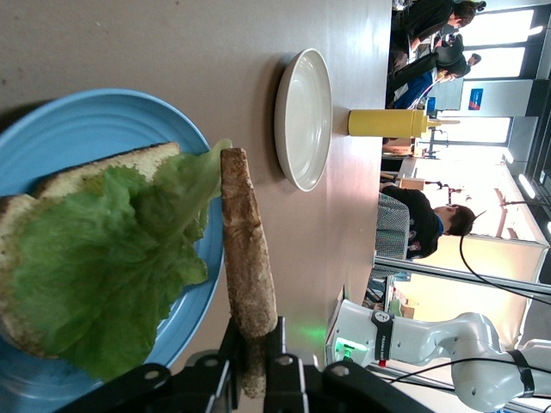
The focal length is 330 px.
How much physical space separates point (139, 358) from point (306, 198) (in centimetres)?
42.5

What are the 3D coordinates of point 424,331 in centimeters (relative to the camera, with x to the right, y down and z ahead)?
(37.4, 31.0, 84.5)

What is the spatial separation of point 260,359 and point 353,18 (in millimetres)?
794

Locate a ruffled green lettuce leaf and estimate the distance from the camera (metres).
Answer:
(104,259), 0.193 metres

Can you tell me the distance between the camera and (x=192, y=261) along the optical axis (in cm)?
24.0

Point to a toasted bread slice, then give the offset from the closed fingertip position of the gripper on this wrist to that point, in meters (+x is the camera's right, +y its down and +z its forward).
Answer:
[95,172], offset (-0.097, -0.084, 0.030)

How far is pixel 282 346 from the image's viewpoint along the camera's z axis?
0.435 ft

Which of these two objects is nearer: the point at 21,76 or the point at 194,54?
the point at 21,76

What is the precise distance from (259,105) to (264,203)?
12.3cm

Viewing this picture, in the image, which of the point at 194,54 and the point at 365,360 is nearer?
the point at 194,54

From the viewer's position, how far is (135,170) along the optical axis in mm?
218

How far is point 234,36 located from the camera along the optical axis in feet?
1.082

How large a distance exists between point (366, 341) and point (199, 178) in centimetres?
78.4

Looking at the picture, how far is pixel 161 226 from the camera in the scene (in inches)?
8.62

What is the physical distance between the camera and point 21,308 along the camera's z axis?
0.162 m

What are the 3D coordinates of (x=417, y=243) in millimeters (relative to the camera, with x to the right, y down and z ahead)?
(952, 224, 2266)

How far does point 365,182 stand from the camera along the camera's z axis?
115.2cm

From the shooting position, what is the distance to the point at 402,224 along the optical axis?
2.149 m

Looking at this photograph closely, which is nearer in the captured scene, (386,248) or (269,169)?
(269,169)
